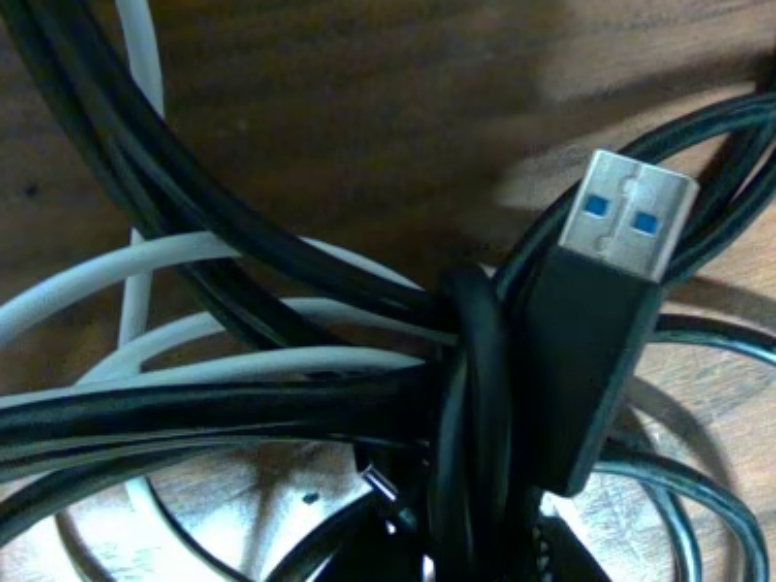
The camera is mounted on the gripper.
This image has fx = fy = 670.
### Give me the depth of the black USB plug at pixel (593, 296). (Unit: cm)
That's 7.6 cm.

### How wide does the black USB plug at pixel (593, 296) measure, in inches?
Close to 0.6 in.

